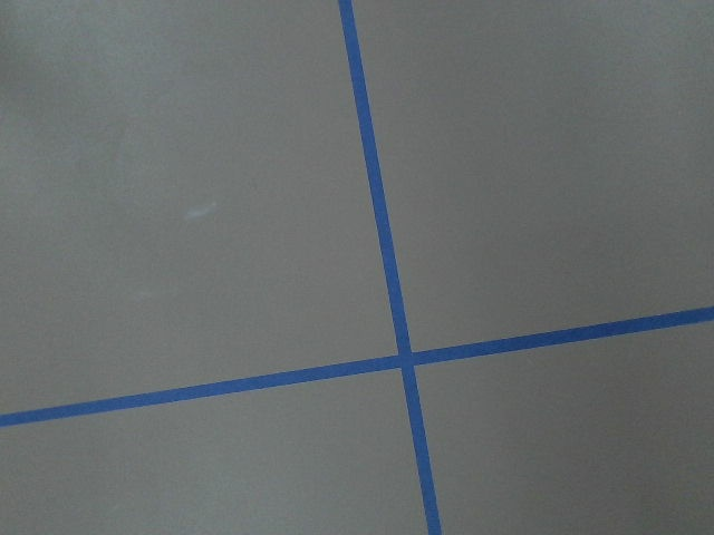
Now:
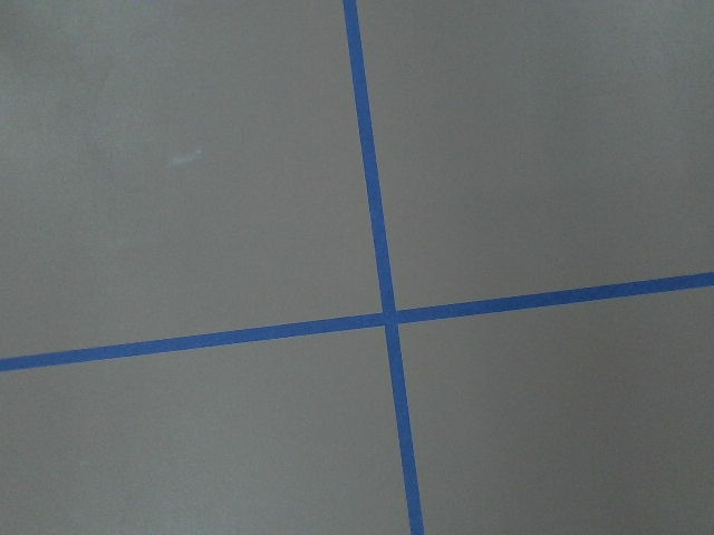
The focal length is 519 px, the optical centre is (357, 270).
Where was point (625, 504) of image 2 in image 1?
out of view
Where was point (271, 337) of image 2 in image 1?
[290, 382]
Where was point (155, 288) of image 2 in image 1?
[176, 338]
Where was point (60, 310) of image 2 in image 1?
[86, 362]
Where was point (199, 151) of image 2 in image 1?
[213, 203]
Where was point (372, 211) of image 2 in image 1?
[383, 255]
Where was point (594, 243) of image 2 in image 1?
[605, 279]
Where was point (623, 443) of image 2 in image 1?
[644, 477]
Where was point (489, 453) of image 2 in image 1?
[510, 491]
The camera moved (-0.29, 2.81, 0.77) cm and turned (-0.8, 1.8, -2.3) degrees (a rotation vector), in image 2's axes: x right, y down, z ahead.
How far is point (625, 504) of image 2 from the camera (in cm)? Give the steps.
In image 1: out of view, so can't triangulate
Estimated depth ≈ 38.1 cm
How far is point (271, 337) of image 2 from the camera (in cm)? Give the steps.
In image 1: (290, 382)
Lens distortion: small
Without the rotation = (290, 382) rotated by (0.8, -1.8, 2.3) degrees = (269, 372)
Parallax in y = 372 − 337 = 35 px
Pixels from centre = 372 − 270 = 102 px
Depth = (focal length × move down − pixels from centre × move ahead) / parallax = (519 × 2.81 − 102 × 0.77) / 35 = (1458.39 − 78.54) / 35 = 1379.85 / 35 = 39.4 cm
